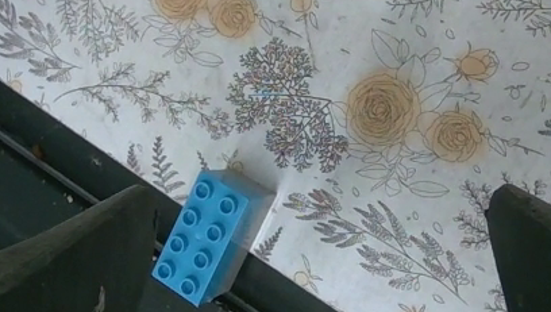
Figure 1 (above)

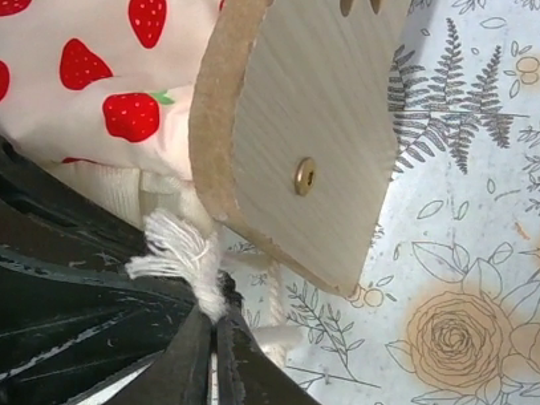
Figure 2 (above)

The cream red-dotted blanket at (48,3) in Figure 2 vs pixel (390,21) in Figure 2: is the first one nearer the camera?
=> yes
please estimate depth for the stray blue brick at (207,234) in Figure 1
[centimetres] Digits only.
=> 31
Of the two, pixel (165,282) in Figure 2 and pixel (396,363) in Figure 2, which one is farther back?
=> pixel (396,363) in Figure 2
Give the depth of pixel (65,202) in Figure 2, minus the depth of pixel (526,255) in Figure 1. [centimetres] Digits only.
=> 3
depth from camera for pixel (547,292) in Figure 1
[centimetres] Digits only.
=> 11
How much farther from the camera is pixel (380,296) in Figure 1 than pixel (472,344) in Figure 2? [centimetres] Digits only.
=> 8
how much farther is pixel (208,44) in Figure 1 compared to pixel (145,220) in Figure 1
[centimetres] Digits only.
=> 21
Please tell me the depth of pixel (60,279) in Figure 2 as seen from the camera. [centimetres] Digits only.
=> 13
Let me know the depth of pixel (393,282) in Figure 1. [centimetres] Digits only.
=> 31
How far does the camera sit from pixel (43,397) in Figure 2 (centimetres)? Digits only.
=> 15
